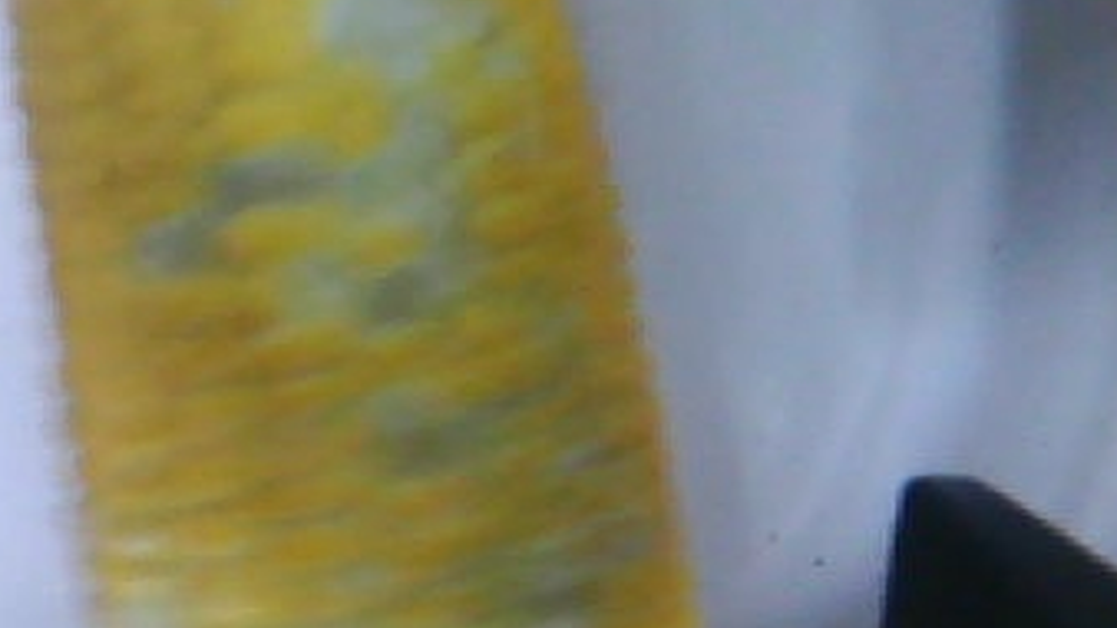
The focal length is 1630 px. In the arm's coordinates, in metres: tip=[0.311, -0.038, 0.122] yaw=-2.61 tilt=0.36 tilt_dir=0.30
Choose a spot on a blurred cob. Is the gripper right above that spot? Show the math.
Blurred cob: pixel (351, 133)
Going straight down, the gripper lands at: (369, 609)
Offset right in the image ≈ -0.001 m
Offset up in the image ≈ 0.036 m
Image right, in the arm's axes = (cos(yaw), sin(yaw)) = (cos(-2.61), sin(-2.61)) = (-0.862, -0.507)
Image up, in the arm's axes = (-sin(yaw), cos(yaw)) = (0.507, -0.862)
Move = offset right · image right + offset up · image up = -0.001 · (-0.862, -0.507) + 0.036 · (0.507, -0.862) = (0.019, -0.031) m
New position = tip + move = (0.311, -0.038) + (0.019, -0.031) = (0.330, -0.069) m
Length of the move = √(0.019² + (-0.031)²) = 0.036 m
Lined up (within 0.02 m)? 0.036 ≥ 0.02, so no
